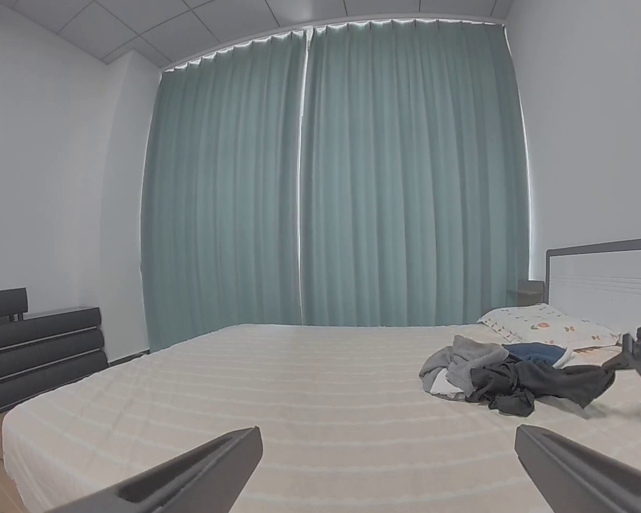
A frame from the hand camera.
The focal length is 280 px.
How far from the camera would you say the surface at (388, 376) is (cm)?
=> That's 79.0 centimetres.
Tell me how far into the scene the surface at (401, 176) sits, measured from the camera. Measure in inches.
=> It's roughly 75.3 inches from the lens.
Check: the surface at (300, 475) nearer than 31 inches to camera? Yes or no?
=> yes
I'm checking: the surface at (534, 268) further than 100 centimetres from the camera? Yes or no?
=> yes
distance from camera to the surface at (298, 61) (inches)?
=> Somewhere near 86.4 inches.
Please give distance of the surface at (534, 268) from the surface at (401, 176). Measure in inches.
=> Around 45.5 inches, point to point.
